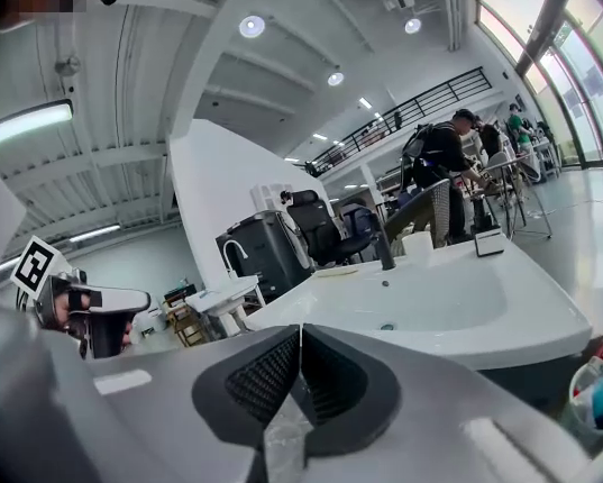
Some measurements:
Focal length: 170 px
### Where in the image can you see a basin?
(456,293)

